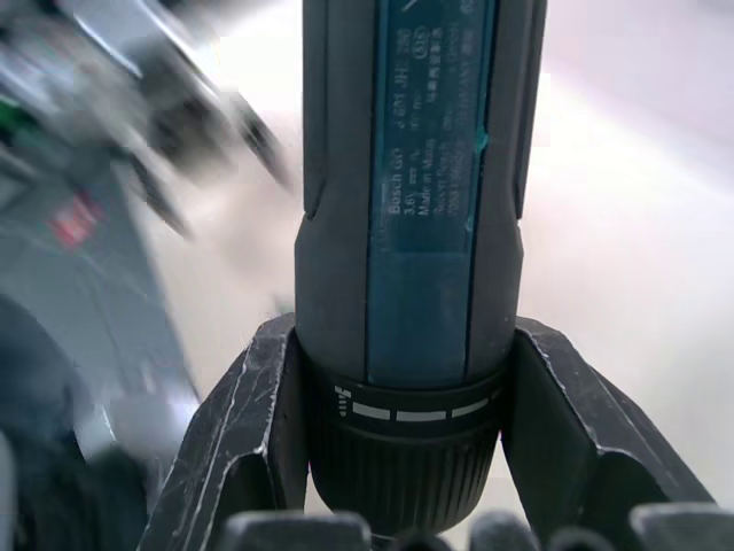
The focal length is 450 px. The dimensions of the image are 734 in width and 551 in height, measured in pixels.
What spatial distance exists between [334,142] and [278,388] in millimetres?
35

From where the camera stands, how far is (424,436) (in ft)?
0.232

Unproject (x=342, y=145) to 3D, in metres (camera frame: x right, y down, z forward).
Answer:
(-0.004, -0.017, 0.062)

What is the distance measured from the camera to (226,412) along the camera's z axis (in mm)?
62

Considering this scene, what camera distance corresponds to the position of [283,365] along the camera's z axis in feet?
0.225

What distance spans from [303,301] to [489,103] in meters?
0.040

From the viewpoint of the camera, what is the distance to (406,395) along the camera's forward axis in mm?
68

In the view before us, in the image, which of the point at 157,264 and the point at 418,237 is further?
the point at 157,264

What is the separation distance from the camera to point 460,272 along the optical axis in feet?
0.209

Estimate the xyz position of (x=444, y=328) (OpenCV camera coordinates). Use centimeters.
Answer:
(1.1, 0.8, 6.5)

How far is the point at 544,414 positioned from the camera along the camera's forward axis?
6.7cm

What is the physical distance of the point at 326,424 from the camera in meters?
0.075

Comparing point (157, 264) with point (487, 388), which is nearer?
point (487, 388)

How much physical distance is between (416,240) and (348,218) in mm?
10

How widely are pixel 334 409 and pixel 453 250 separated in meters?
0.032

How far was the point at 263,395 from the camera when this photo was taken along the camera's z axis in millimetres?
63

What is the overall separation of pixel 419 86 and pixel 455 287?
0.090 feet

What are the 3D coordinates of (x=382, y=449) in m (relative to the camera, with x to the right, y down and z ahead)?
(0.002, 0.028, 0.072)

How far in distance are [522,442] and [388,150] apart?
0.052m

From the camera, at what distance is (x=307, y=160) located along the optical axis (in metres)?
0.067
